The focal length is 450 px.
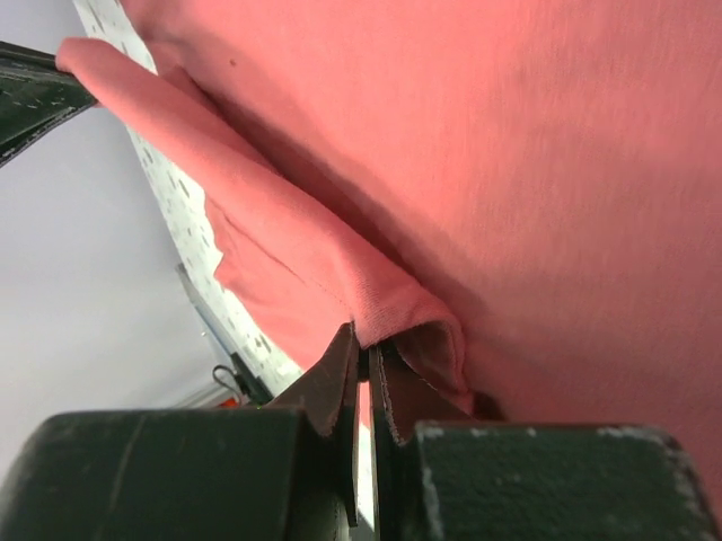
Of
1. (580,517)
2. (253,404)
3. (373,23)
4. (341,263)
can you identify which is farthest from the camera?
(253,404)

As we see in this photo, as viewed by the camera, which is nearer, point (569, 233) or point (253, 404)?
point (569, 233)

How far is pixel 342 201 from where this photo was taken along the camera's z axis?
0.162 m

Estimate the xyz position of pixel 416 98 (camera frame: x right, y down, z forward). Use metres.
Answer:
(0.011, -0.044, 0.108)

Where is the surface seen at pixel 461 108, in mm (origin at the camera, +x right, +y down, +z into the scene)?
(21, -38, 99)

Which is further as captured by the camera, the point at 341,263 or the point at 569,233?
the point at 341,263

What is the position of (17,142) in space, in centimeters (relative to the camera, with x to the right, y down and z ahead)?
(-16.5, -6.3, 20.5)

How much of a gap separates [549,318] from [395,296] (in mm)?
40

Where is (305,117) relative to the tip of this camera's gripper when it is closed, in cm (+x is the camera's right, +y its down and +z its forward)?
(-2.1, -7.4, 0.7)

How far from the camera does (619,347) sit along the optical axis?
0.094 meters

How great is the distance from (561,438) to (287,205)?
0.432ft

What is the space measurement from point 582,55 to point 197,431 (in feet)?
0.262

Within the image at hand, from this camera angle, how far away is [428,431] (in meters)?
0.033

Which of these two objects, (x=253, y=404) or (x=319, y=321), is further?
(x=253, y=404)

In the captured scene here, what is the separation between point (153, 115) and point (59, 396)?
2.305 ft

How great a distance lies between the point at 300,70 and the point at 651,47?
4.24 inches

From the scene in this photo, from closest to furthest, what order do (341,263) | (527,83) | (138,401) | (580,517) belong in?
(580,517), (527,83), (341,263), (138,401)

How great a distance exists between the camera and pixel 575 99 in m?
0.078

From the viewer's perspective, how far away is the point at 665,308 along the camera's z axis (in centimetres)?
8.2

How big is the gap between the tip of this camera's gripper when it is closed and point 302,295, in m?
0.090

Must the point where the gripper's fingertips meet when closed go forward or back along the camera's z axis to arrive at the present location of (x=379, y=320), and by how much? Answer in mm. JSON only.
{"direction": "back", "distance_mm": 29}

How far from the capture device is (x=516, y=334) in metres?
0.119

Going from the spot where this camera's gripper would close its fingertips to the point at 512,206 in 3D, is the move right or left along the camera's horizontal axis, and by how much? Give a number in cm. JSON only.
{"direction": "right", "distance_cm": 3.4}

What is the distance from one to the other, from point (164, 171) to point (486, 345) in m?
0.412

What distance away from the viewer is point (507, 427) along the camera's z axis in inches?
1.31

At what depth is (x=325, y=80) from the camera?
0.136 meters

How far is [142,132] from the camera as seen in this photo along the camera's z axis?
18.2cm
